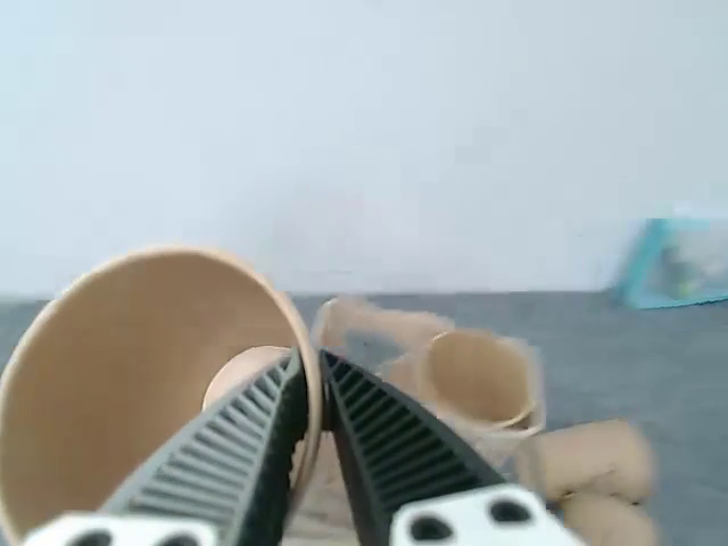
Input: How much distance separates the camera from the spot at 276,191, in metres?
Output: around 0.491 m
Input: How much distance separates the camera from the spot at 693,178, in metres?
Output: around 0.561 m
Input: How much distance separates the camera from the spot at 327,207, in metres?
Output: around 0.512 m
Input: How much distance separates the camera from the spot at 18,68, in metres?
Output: around 0.384 m
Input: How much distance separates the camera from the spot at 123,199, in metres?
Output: around 0.471 m
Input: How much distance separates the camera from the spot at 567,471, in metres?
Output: around 0.416 m
